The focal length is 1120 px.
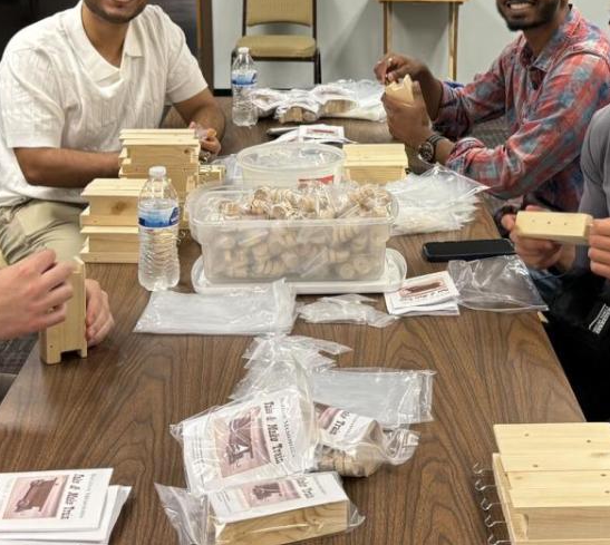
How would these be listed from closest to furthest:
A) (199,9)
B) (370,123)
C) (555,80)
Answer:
(555,80) < (370,123) < (199,9)

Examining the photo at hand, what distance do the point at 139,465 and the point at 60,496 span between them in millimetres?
121

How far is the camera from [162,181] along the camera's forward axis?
2.04 metres

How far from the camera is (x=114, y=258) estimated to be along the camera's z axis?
2081 mm

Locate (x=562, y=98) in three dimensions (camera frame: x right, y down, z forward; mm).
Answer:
(593, -401, 2586)

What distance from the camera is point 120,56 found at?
9.43 feet

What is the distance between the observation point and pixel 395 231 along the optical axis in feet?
7.34

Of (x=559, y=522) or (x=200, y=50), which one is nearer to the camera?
(x=559, y=522)

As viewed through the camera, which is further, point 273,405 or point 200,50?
point 200,50

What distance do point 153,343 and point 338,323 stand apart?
0.96 feet

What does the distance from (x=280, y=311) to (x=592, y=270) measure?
0.50 metres

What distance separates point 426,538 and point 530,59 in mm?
1934

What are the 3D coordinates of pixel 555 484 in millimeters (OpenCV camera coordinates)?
(266, 224, 1229)

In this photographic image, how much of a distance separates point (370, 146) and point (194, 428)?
1.18 meters

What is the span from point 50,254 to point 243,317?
393 mm

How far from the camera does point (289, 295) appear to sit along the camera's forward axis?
1.85 m

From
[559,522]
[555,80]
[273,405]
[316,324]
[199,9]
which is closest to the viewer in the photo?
[559,522]

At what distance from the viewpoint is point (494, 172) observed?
2618mm

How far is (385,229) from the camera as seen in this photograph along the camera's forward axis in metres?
1.90

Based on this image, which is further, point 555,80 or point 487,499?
point 555,80

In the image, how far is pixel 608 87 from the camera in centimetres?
260

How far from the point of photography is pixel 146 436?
1440 mm

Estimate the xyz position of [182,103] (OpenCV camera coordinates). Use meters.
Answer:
(-0.34, -0.47, 3.08)
